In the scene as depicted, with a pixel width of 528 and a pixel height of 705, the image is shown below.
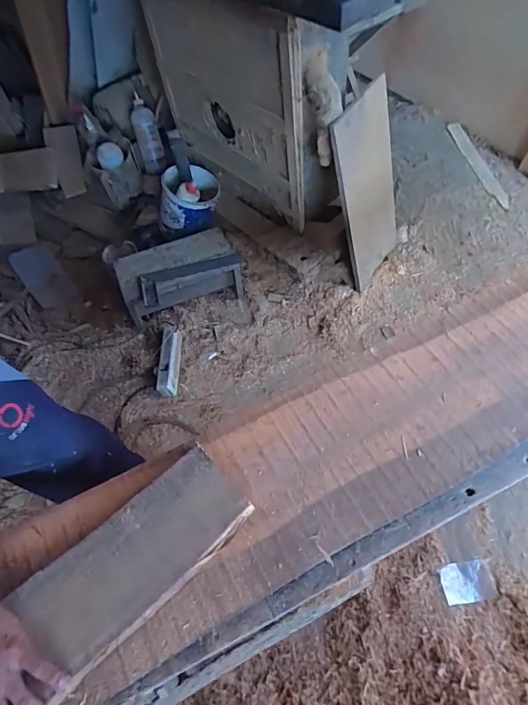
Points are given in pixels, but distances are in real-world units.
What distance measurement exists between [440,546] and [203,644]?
692mm

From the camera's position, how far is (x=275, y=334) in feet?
4.615

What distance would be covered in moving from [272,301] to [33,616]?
1105 millimetres

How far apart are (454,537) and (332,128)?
1027 mm

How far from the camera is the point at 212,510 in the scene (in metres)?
0.569

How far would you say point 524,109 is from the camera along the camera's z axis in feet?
5.417

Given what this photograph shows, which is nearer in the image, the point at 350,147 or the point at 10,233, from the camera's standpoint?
the point at 350,147

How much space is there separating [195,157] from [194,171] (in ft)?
0.163

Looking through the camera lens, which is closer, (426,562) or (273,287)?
(426,562)

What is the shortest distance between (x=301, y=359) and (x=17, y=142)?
2.106 m

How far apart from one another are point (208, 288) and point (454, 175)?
3.789 feet

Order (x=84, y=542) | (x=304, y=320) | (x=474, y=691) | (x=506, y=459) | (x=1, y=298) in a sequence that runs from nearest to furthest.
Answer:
(x=84, y=542)
(x=506, y=459)
(x=474, y=691)
(x=304, y=320)
(x=1, y=298)

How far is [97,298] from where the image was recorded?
62.54 inches

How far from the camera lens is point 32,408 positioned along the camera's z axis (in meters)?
0.609

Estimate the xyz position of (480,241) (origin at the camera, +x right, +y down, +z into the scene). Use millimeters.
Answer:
(772, -395, 1530)

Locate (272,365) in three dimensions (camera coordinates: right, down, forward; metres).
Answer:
(0.027, 0.040, 1.317)

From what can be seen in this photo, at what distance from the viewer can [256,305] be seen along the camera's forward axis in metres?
1.465

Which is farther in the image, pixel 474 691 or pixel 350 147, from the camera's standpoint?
pixel 350 147

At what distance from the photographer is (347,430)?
0.645m

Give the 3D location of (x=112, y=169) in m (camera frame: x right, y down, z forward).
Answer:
(-0.589, -0.711, 1.670)

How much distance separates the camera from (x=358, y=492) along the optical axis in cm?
59.9

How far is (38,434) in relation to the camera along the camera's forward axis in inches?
24.28

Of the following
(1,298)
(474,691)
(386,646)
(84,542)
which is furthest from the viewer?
(1,298)
